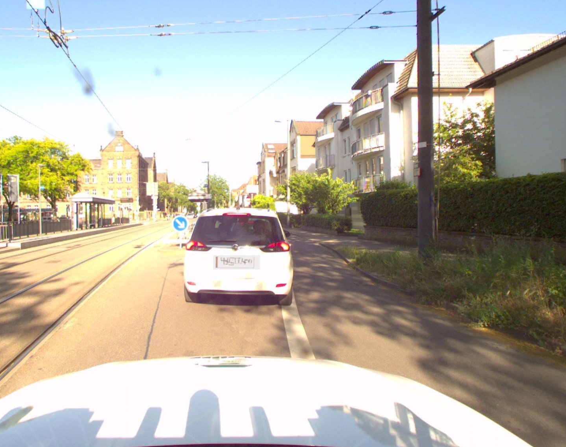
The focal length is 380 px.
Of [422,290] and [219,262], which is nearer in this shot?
[219,262]

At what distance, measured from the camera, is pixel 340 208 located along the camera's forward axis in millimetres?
35705

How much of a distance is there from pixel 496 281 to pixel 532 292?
29.2 inches

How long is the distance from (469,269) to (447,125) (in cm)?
1453

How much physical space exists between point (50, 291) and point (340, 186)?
30.5m

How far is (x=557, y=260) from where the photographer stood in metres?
6.42

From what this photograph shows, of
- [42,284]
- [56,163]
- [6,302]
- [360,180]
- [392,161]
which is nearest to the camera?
[6,302]

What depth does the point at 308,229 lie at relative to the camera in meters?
29.9

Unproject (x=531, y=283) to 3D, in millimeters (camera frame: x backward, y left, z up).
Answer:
(-5918, -3270, -791)

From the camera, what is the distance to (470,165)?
19.0m

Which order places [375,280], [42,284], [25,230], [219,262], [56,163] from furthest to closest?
[56,163], [25,230], [375,280], [42,284], [219,262]

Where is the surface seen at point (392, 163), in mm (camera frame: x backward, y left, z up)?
(-26211, -6770, 3857)

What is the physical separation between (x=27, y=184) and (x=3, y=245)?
36627mm

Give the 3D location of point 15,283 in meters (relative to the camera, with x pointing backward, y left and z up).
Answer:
(-7.85, 6.10, -1.37)

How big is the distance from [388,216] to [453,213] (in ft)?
14.6

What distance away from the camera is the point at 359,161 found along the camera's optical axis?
1230 inches

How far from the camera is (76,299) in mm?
6494

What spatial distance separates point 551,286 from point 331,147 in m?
32.7

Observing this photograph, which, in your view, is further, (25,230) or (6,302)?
(25,230)

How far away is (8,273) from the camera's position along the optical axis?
30.4 feet

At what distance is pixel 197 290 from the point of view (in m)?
5.85

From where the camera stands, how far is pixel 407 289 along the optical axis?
304 inches

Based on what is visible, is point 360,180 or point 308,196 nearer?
point 360,180
